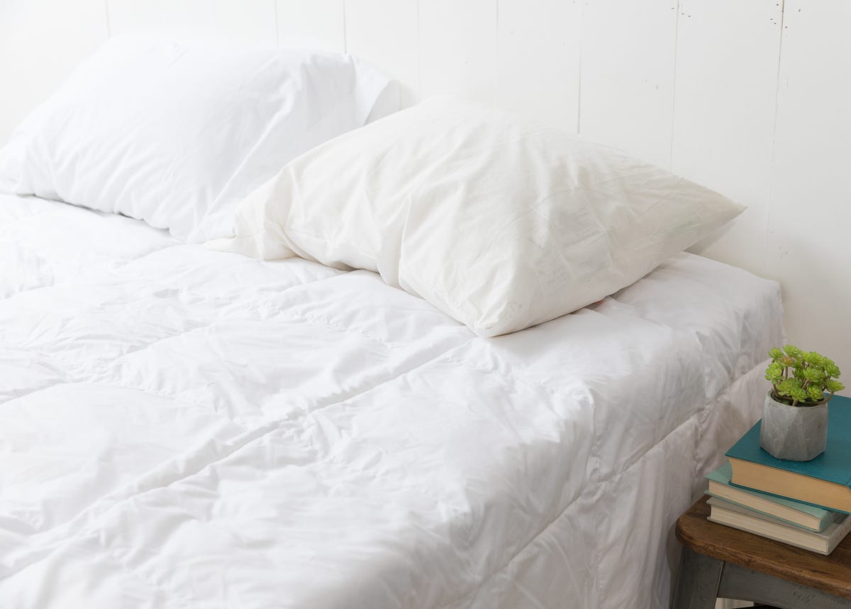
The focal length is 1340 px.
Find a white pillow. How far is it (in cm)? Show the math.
Position in the image: (478, 214)
Opposite edges: (244, 201), (737, 214)
Size in the image = √((737 − 244)² + (214 − 201)²) = 493 px
Actual size ≈ 65.1 cm
Depth = focal length × actual size ÷ size in the image = 1340 × 65.1 ÷ 493 = 176.9 cm
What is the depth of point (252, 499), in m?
1.30
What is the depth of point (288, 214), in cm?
189.8
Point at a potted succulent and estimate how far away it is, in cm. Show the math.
Position in the image: (797, 403)
Opposite edges: (790, 459), (805, 350)
Size in the image = √((805 − 790)² + (459 − 350)²) = 110 px
Actual size ≈ 12.8 cm
Depth = focal length × actual size ÷ size in the image = 1340 × 12.8 ÷ 110 = 155.9 cm
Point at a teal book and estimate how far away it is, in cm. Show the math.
Position in the image: (767, 502)
Opposite edges: (706, 477), (827, 524)
Size in the image = √((827 − 706)² + (524 − 477)²) = 130 px
Actual size ≈ 15.0 cm
Depth = focal length × actual size ÷ size in the image = 1340 × 15.0 ÷ 130 = 154.6 cm
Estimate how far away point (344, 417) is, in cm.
144.9
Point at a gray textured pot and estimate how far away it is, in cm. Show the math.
Position in the image: (793, 430)
Opposite edges: (761, 424), (826, 436)
Size in the image = √((826 − 761)² + (436 − 424)²) = 66 px
Actual size ≈ 7.7 cm
Depth = focal length × actual size ÷ size in the image = 1340 × 7.7 ÷ 66 = 156.3 cm
